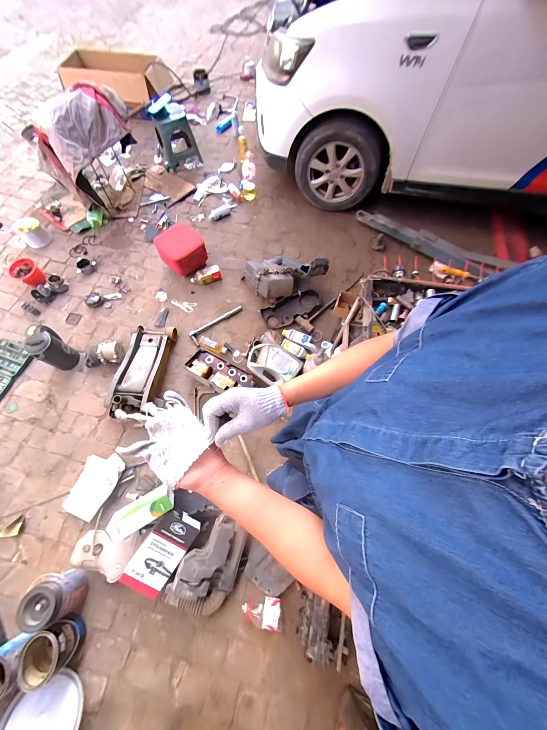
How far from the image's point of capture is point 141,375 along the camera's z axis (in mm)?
1427

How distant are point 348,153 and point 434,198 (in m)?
0.675

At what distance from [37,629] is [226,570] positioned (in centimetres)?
72.4

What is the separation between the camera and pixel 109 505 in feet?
4.232

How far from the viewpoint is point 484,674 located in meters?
0.147

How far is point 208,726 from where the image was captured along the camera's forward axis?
3.381ft

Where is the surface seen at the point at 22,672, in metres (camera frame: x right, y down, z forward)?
(-0.948, 1.160, 0.965)

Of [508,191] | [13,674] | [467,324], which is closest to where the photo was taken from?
[467,324]

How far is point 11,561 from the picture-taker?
1198mm

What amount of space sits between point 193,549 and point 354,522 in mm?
1163

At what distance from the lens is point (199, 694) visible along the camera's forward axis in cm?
103.5

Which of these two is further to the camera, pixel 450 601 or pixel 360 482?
pixel 360 482

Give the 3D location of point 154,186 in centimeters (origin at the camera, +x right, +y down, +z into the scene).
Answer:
(-98.7, -147.4, 211.2)

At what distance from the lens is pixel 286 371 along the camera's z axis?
1.460 metres

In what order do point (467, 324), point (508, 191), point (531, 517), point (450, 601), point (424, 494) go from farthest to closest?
point (508, 191)
point (467, 324)
point (424, 494)
point (450, 601)
point (531, 517)

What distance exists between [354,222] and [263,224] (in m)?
0.735

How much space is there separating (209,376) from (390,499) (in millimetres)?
1334

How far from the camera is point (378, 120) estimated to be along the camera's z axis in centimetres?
156.3

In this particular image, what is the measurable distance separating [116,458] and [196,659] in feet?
3.129

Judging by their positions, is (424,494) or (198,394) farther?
(198,394)

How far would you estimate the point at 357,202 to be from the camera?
1941 mm

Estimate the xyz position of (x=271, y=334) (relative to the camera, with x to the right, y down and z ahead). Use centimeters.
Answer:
(-1.6, -19.9, 164.2)

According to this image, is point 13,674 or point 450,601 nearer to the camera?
point 450,601
